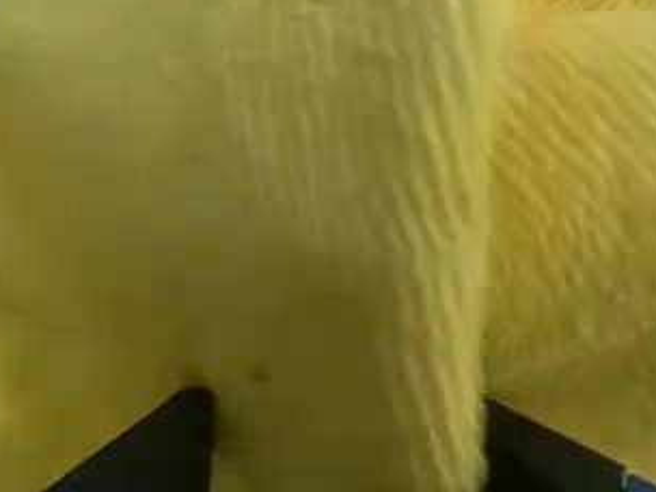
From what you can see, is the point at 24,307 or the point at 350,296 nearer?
the point at 350,296

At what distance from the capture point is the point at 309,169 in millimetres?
75

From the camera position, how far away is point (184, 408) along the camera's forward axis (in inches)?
3.51

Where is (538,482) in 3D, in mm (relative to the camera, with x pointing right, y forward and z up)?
(22, 76, -25)

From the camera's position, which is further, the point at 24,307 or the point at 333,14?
the point at 24,307

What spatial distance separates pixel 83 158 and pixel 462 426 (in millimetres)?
56

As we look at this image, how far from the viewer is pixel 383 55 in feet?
0.241

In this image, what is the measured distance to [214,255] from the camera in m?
0.080

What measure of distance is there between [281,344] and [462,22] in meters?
0.039

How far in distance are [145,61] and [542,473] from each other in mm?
65

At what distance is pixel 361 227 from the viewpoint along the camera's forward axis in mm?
73

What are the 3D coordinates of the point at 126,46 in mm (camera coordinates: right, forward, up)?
(-24, 84, 24)

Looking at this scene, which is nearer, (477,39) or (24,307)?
(477,39)

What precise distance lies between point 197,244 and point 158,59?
2.2cm

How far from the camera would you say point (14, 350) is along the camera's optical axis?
97 millimetres

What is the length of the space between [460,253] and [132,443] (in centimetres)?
4.3

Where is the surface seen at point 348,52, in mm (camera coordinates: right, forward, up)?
(2, 74, 20)

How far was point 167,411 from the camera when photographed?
8.9 centimetres

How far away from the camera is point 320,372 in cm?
7.9

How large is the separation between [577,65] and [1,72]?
2.83 inches

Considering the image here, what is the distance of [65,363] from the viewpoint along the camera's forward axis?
96mm
